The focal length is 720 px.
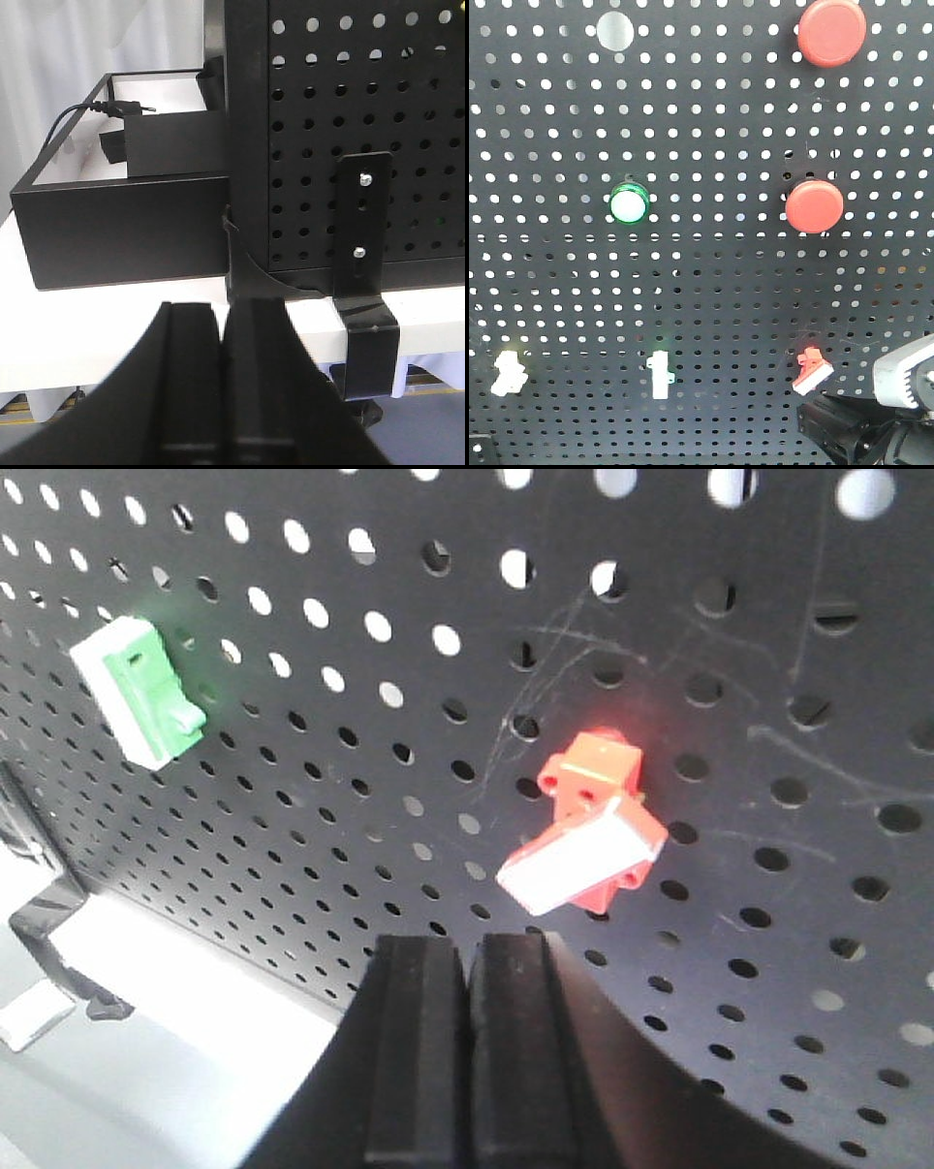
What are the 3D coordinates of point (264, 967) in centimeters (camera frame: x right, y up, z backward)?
(-8.7, -7.4, -31.7)

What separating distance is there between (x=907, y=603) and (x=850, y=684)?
0.048ft

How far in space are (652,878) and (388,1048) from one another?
90 millimetres

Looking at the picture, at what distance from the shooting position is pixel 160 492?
17.2 centimetres

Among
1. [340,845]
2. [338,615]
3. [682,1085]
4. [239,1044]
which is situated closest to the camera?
[682,1085]

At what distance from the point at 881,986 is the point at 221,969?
282 mm

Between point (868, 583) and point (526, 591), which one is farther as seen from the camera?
point (526, 591)

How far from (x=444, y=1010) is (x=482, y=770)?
8.3 centimetres

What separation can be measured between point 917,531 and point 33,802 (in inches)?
14.81

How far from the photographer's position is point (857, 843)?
130 millimetres

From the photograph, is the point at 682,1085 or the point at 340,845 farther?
the point at 340,845

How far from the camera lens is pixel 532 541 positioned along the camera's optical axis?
0.130 meters

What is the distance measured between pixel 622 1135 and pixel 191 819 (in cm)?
23.1

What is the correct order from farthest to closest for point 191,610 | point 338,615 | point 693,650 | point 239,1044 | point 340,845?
point 239,1044, point 340,845, point 191,610, point 338,615, point 693,650

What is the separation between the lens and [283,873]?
250 mm

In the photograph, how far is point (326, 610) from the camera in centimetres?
16.5

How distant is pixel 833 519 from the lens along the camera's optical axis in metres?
0.104

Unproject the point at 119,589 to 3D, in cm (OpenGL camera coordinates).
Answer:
(-9.7, 5.8, -20.4)

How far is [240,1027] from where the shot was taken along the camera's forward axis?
0.324m

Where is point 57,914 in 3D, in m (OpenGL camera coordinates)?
(-0.214, -0.062, -0.384)

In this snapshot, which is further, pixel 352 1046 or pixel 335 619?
pixel 335 619

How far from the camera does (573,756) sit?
0.444 feet

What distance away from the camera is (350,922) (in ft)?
0.805
